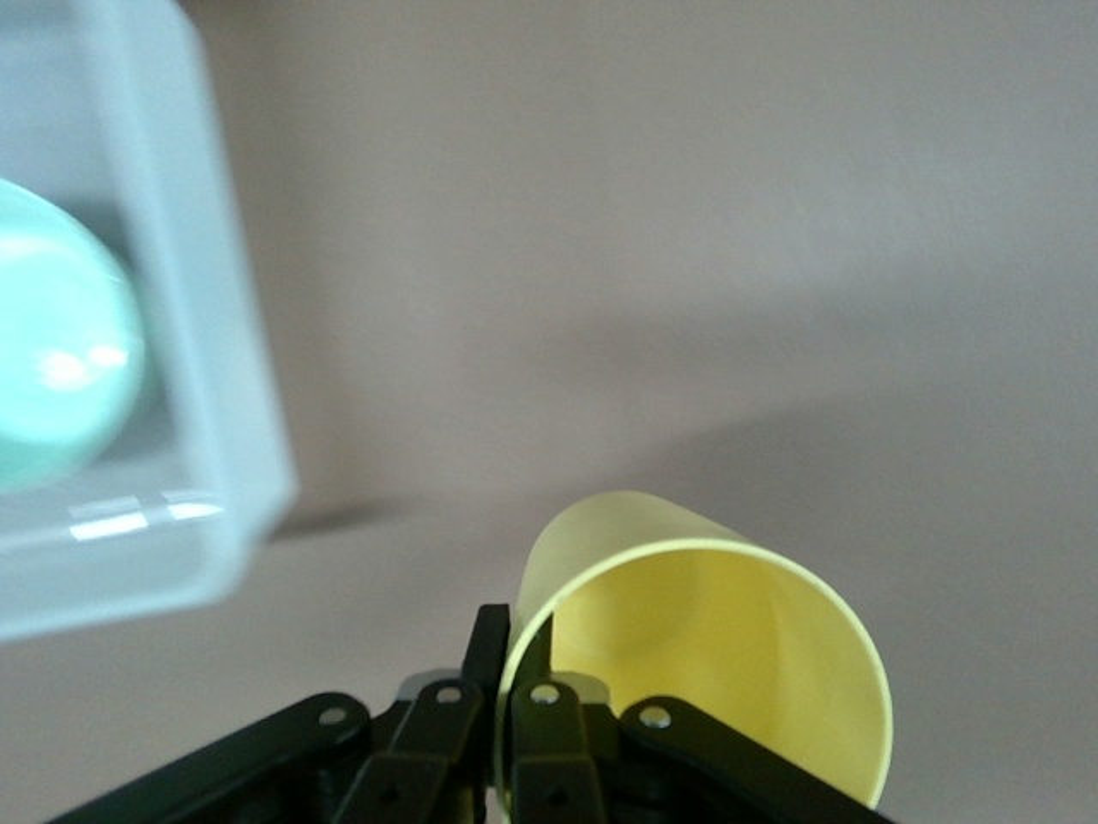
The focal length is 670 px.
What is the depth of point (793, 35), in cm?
30.7
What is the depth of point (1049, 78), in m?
0.319
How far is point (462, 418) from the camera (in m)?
0.313
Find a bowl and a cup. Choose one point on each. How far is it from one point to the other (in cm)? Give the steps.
Bowl: at (59, 337), depth ≈ 29.2 cm
Cup: at (704, 636), depth ≈ 21.3 cm
Offset across the image ≈ 28.8 cm
Depth offset = 29.2 - 21.3 = 7.9 cm
Distance = √(offset across the image² + depth offset²) = √(28.8² + 7.9²) = 29.9 cm
